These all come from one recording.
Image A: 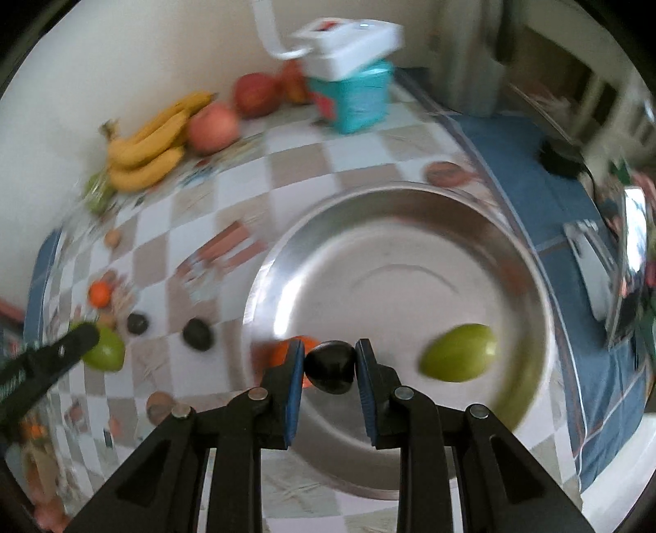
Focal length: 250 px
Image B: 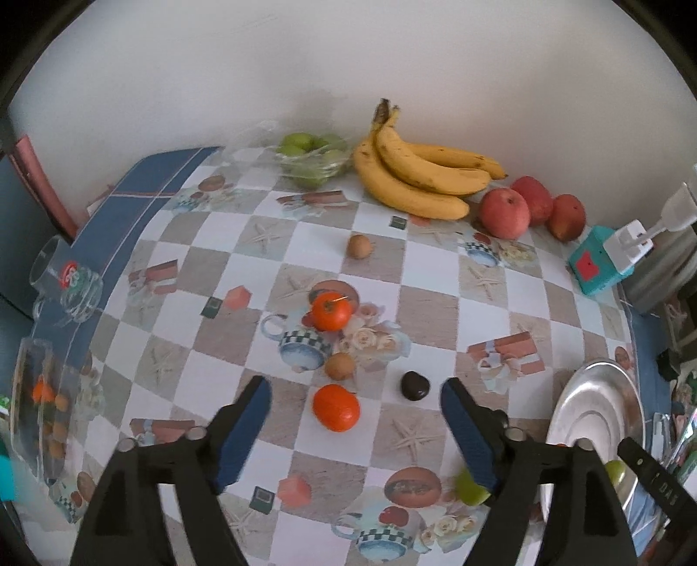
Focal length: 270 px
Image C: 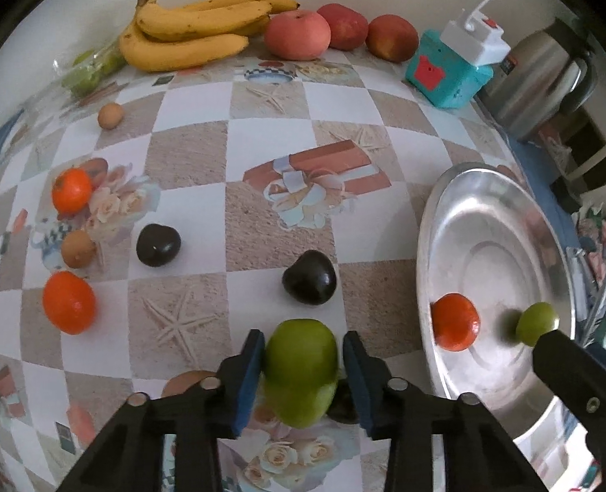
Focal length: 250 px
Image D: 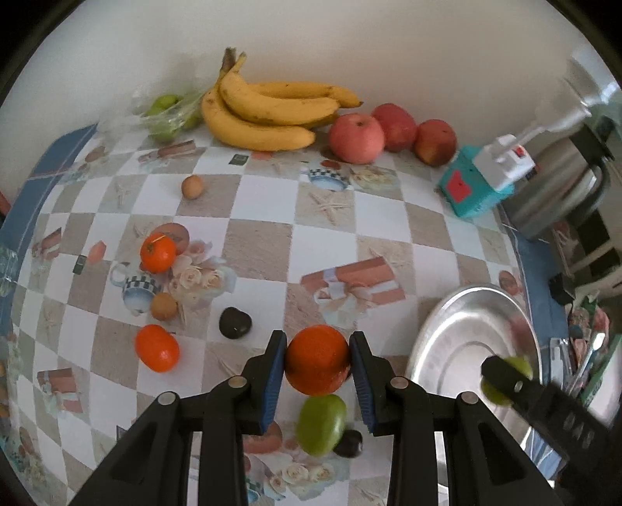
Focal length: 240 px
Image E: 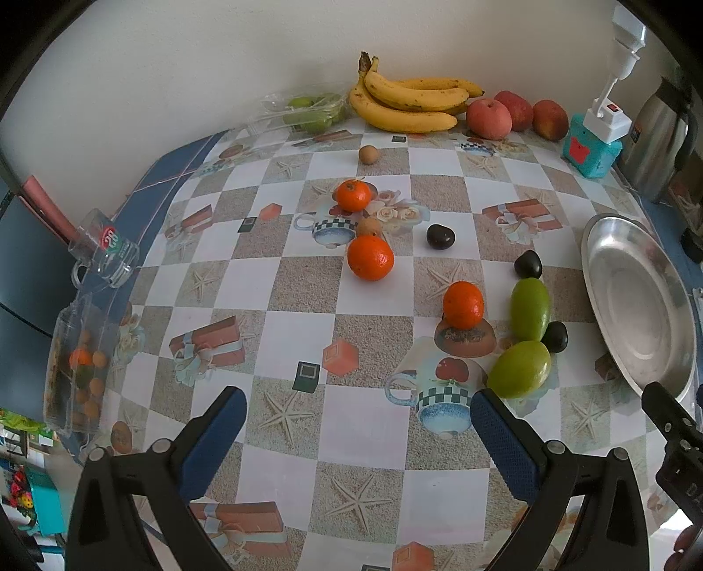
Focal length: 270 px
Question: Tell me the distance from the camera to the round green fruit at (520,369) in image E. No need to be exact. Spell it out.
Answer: sixteen centimetres

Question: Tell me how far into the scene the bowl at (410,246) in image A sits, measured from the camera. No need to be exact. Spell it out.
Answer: twenty centimetres

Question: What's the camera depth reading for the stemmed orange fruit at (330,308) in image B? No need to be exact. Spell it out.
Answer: twenty-four centimetres

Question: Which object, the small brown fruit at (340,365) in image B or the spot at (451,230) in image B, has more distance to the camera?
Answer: the spot at (451,230) in image B

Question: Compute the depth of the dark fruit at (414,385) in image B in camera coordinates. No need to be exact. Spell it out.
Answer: twenty-two centimetres

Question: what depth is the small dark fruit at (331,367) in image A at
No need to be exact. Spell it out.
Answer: eleven centimetres

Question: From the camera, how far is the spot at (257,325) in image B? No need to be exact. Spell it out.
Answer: twenty-six centimetres

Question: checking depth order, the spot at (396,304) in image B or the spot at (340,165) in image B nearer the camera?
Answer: the spot at (396,304) in image B

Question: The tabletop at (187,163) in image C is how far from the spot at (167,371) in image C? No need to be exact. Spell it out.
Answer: fourteen centimetres

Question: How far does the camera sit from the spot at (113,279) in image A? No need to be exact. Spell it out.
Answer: twenty-five centimetres

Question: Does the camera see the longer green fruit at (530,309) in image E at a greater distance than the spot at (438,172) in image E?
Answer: no

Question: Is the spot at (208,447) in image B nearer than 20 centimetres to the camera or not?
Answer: yes

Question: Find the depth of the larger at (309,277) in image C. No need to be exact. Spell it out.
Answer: thirteen centimetres

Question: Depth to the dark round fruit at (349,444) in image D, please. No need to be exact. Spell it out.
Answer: fifteen centimetres

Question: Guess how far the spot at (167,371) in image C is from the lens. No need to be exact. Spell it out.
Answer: eleven centimetres

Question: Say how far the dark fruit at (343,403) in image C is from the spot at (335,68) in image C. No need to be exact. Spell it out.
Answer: thirty-one centimetres

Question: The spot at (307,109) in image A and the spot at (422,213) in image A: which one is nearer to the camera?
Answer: the spot at (422,213) in image A

